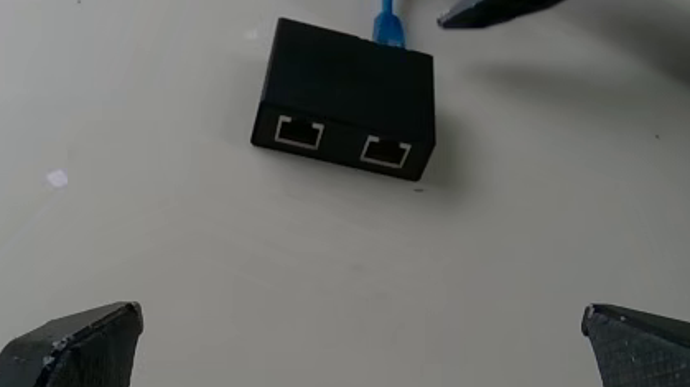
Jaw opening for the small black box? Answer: Best guess: 5.7 cm.
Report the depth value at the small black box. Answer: Estimated at 21.2 cm.
